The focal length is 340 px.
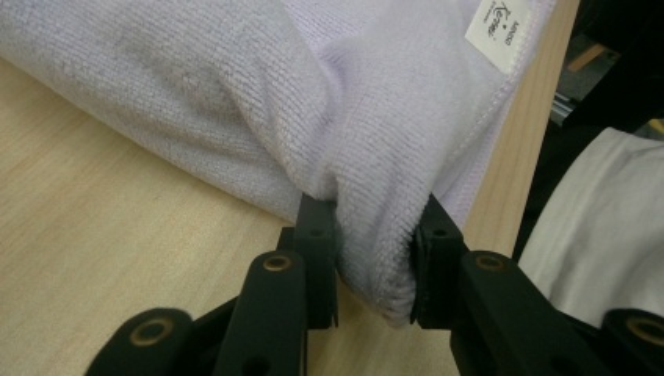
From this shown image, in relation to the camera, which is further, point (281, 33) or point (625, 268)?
point (625, 268)

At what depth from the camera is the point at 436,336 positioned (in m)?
0.13

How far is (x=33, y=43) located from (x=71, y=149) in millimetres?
47

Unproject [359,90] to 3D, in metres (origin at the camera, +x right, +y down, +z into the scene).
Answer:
(0.008, -0.028, 0.096)

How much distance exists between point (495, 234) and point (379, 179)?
93 millimetres

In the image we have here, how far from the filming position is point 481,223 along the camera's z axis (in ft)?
0.50

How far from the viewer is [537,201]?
0.22 meters

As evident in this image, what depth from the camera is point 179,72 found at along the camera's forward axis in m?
0.09

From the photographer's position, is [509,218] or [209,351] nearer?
[209,351]

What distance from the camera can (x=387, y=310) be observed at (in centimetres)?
8.9

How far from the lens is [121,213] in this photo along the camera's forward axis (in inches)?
4.84

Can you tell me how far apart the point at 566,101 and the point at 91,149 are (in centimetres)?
141.3

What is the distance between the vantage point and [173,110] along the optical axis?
0.10 m

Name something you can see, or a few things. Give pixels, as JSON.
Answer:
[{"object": "label", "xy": [501, 30]}]

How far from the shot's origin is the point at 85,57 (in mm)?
91

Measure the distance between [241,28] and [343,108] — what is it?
0.114 feet

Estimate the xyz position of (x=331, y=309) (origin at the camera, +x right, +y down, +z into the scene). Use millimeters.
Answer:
(0, 28, 79)

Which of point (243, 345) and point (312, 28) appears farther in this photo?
point (312, 28)
